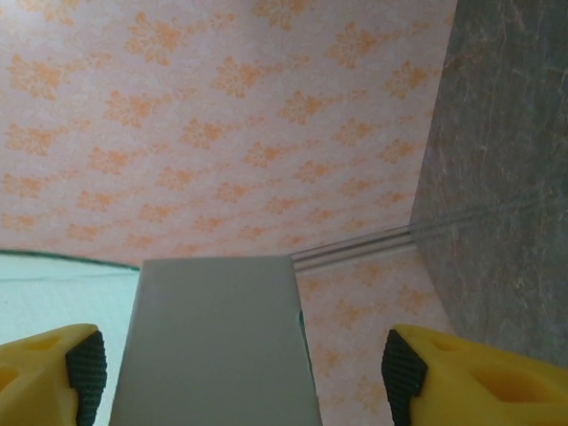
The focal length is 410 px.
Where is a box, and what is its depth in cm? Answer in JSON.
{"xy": [215, 364], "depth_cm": 9.0}
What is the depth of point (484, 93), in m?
0.379
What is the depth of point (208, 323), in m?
0.099
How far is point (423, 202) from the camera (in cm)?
63.6
